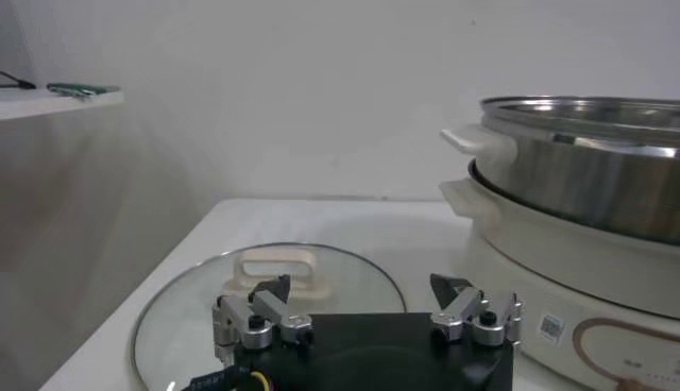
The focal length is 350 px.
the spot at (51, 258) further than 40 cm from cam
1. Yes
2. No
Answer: 1
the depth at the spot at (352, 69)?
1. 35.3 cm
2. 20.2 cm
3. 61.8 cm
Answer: 3
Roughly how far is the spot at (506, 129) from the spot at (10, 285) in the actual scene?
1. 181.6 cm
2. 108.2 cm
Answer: 2
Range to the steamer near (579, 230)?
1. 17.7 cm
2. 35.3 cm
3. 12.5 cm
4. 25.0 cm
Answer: 4
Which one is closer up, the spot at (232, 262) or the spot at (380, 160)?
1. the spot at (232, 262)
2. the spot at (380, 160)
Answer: 1
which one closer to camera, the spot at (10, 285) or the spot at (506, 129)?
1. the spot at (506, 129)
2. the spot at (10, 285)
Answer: 1
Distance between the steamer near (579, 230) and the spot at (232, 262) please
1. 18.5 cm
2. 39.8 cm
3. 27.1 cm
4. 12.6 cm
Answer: 2
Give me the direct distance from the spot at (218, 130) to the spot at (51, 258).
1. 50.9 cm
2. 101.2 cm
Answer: 1
